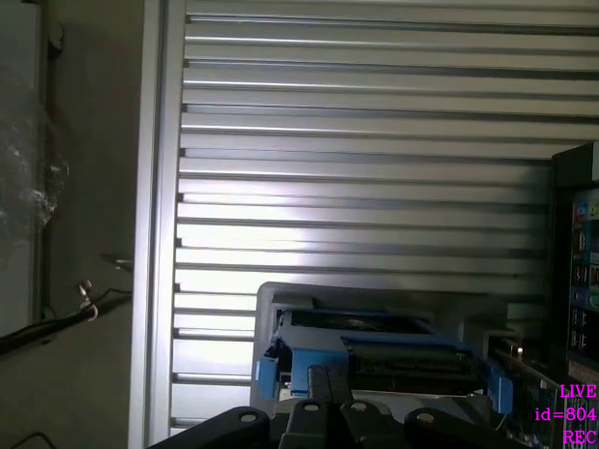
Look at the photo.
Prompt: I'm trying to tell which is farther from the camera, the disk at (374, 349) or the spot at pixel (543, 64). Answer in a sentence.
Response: The spot at pixel (543, 64) is the farther one.

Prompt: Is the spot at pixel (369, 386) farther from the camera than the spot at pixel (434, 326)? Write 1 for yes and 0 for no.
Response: 0

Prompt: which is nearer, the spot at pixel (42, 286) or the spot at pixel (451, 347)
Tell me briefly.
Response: Closer: the spot at pixel (451, 347)

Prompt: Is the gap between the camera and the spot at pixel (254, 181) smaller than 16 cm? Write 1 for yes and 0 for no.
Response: 0

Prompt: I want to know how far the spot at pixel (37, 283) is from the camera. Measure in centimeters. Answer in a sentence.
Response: It's 108 cm away.

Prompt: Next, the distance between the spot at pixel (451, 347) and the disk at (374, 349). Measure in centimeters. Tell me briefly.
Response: About 5 cm apart.

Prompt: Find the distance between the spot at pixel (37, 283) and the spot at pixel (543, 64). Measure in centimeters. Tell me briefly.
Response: Approximately 126 cm.

